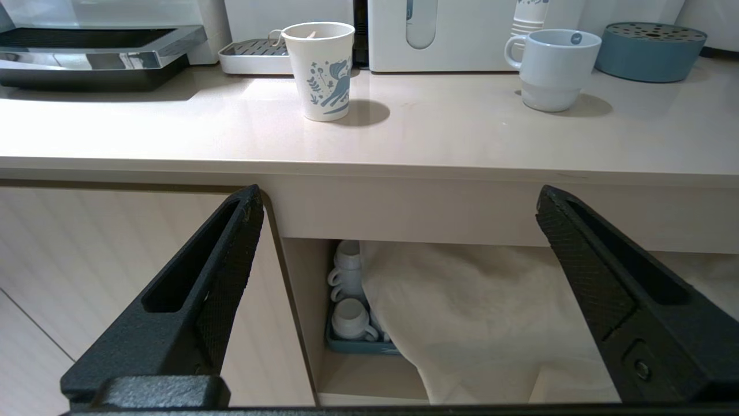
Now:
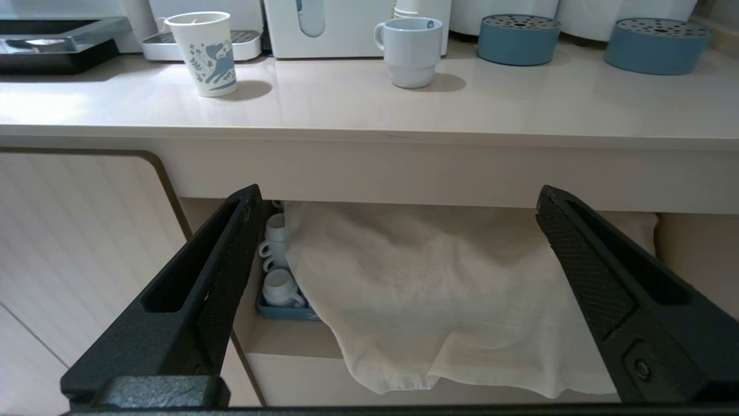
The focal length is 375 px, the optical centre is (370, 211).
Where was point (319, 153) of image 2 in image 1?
[469, 192]
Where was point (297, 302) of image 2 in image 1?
[369, 335]
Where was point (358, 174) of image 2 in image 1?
[508, 215]
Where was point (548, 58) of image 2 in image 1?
[685, 74]
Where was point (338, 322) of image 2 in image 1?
[423, 360]
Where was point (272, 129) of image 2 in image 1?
[420, 166]
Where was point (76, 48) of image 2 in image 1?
[159, 64]
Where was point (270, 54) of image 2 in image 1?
[365, 67]
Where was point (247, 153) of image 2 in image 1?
[381, 192]
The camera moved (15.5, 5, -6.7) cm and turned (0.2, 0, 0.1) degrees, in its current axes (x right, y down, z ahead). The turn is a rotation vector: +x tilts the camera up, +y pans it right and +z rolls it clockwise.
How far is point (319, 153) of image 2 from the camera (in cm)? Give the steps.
Same point in image 1: (469, 192)
Lens distortion: small
With the camera's turn undone = (469, 192) rotated by (-0.2, 0, -0.1) degrees = (469, 193)
Parallax in x = 469 - 319 = 150 px
Pixels from centre = 469 - 370 = 99 px
Depth = (focal length * move right - pixels from centre * move ahead) / parallax = (375 * 15.5 - 99 * (-6.7)) / 150 = (5812.5 - (-663.3)) / 150 = 6475.8 / 150 = 43.2 cm
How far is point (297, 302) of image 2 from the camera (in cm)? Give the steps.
Same point in image 1: (369, 335)
Lens distortion: small
With the camera's turn undone = (369, 335) rotated by (-0.2, 0, -0.1) degrees = (369, 336)
Parallax in x = 369 - 297 = 72 px
Pixels from centre = 369 - 370 = -1 px
Depth = (focal length * move right - pixels from centre * move ahead) / parallax = (375 * 15.5 - (-1) * (-6.7)) / 72 = (5812.5 - 6.7) / 72 = 5805.8 / 72 = 80.6 cm
